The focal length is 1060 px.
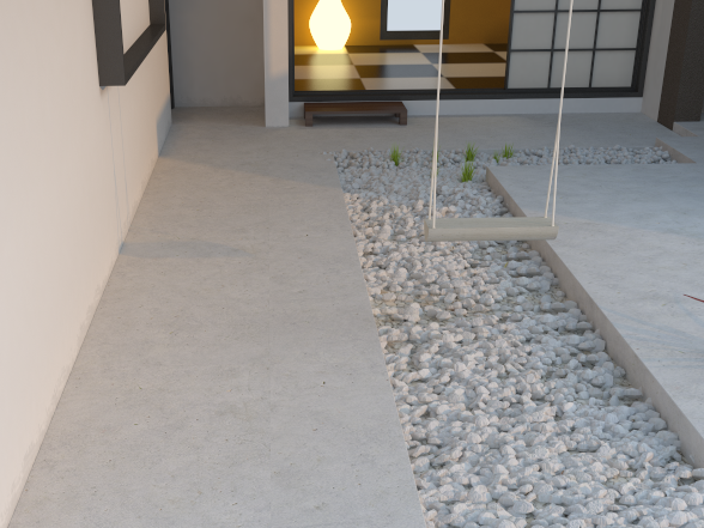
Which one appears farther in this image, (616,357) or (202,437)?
(616,357)

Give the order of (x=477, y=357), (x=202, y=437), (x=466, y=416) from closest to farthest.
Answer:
(x=202, y=437) → (x=466, y=416) → (x=477, y=357)

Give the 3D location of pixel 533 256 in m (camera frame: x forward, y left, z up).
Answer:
(4.91, -0.82, 0.03)

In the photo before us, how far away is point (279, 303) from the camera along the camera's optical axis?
420cm

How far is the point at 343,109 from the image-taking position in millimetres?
7572

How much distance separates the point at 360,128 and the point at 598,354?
3.94 m

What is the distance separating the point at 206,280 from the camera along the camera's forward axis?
445 cm

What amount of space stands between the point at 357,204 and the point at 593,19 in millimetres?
3102

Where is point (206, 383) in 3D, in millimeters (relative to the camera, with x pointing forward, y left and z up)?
(3472, 482, -393)

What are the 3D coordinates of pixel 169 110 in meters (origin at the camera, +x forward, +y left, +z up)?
(7.45, 1.26, 1.04)

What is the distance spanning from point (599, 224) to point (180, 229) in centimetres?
198

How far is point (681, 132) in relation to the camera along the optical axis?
725 centimetres

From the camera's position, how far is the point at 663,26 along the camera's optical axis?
7646 millimetres

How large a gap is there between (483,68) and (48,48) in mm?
6107

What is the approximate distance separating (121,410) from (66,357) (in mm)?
343

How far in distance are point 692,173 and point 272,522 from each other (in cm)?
412

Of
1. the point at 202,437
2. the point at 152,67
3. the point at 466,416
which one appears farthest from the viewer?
the point at 152,67

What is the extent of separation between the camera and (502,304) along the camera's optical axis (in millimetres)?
4368

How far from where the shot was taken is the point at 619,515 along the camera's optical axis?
278cm

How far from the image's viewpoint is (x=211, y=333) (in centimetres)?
390

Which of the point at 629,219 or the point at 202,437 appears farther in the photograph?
the point at 629,219

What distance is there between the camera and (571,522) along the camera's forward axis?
106 inches

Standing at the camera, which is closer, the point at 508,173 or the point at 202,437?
the point at 202,437
